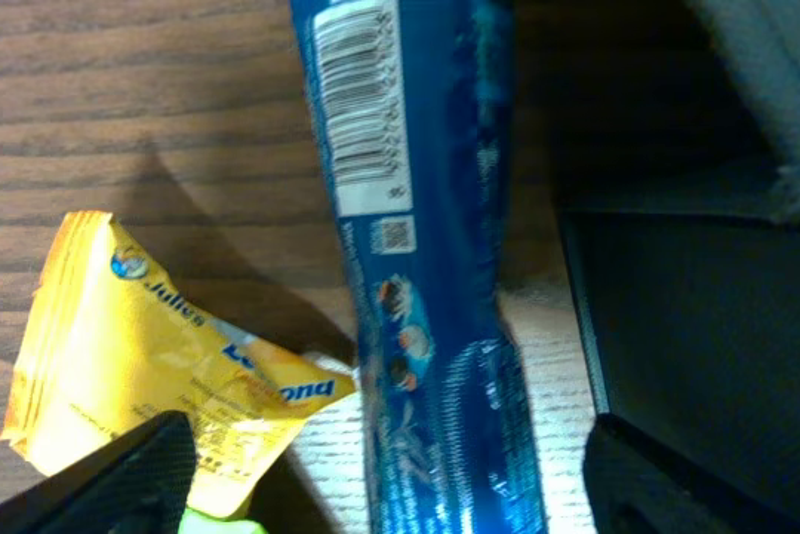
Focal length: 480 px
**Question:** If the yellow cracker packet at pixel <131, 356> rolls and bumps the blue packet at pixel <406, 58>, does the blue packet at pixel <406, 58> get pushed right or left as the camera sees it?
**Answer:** right

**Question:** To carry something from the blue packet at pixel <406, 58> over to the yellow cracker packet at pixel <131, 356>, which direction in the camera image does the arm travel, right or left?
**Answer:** left

